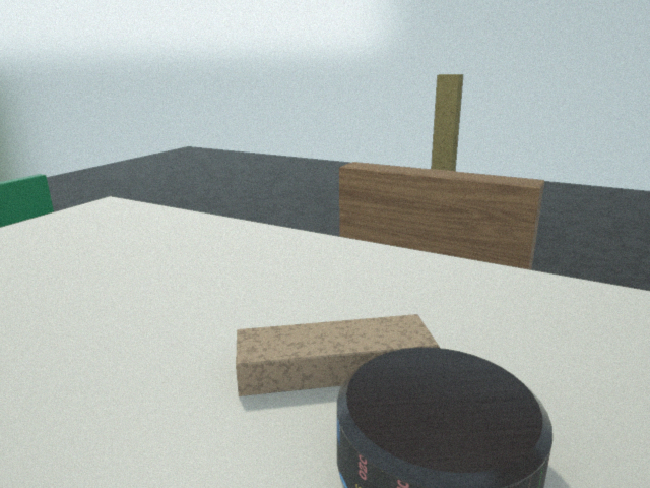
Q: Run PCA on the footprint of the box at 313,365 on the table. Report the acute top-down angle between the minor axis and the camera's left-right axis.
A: 82°
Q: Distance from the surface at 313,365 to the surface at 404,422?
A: 7.9 centimetres
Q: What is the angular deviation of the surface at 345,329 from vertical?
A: 90°
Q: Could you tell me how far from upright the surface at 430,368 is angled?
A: 90°
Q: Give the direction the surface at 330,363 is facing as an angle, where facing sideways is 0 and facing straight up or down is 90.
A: 0°
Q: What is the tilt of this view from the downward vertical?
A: 69°
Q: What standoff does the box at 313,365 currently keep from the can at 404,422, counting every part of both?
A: 1.8 centimetres
